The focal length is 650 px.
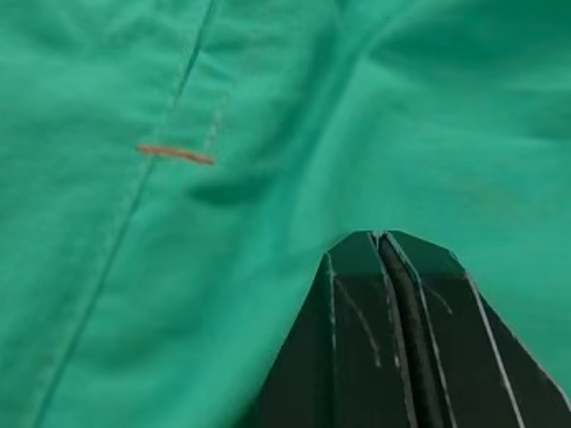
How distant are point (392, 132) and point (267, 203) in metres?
0.028

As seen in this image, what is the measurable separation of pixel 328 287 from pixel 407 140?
0.163ft

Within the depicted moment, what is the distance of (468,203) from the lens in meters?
0.109

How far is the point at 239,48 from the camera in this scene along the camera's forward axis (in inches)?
4.34

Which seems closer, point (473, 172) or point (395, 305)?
point (395, 305)

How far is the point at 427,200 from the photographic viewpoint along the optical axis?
0.358 ft

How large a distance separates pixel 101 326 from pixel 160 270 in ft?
0.036

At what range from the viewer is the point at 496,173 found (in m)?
0.111

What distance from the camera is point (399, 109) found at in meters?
0.117

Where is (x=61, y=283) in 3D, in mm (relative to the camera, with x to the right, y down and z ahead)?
(-30, 9, 86)

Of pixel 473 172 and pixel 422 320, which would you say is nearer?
pixel 422 320

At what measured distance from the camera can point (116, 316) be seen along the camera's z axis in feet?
0.281

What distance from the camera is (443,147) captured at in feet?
0.374

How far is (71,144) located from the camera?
9.6 centimetres

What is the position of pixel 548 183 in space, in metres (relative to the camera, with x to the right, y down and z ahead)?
(0.046, -0.005, 0.110)

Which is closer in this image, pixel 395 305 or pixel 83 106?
pixel 395 305

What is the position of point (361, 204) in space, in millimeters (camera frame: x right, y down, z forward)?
(13, -2, 107)

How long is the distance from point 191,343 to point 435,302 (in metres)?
0.034

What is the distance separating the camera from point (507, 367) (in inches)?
2.59

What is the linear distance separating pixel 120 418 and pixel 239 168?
0.041m
